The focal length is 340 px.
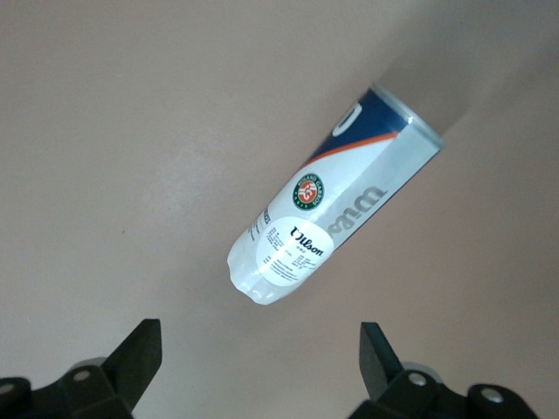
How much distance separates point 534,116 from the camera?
28.2cm

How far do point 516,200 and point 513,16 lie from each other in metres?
0.155

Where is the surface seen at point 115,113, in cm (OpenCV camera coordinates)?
(-16.5, -10.0, 33.4)

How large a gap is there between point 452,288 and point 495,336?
84 millimetres

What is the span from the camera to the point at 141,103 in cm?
32.6

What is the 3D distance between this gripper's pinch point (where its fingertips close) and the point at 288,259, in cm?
12.8

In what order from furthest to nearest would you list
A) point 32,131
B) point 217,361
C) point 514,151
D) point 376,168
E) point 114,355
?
point 217,361 → point 32,131 → point 514,151 → point 376,168 → point 114,355

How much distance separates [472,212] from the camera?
323 mm

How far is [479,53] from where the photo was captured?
270 mm

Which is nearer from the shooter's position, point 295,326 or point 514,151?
point 514,151

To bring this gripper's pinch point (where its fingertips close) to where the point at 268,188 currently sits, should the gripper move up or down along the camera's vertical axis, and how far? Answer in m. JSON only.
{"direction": "up", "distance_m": 0.088}

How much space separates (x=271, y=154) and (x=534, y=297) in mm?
311

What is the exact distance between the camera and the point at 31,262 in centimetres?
43.1

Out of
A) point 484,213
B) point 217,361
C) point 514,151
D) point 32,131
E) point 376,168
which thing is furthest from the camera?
point 217,361

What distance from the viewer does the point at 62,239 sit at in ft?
1.342

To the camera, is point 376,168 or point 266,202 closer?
point 376,168

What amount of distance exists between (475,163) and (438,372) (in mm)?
262

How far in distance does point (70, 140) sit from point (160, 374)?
339 mm

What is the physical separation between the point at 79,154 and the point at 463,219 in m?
0.400

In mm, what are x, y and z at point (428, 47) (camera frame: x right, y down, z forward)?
(119, -135, 273)

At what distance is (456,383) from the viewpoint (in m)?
0.413

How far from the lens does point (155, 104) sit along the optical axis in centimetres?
32.5

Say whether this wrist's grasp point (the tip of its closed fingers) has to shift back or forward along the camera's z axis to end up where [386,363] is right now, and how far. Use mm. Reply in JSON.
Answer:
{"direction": "back", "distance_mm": 47}

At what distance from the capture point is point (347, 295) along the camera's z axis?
0.383 metres

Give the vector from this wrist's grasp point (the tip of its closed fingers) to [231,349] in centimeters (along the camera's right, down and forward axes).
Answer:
(-5.7, 11.7, 27.9)

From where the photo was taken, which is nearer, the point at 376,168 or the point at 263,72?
the point at 376,168

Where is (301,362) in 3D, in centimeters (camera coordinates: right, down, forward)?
(2.5, 19.3, 43.5)
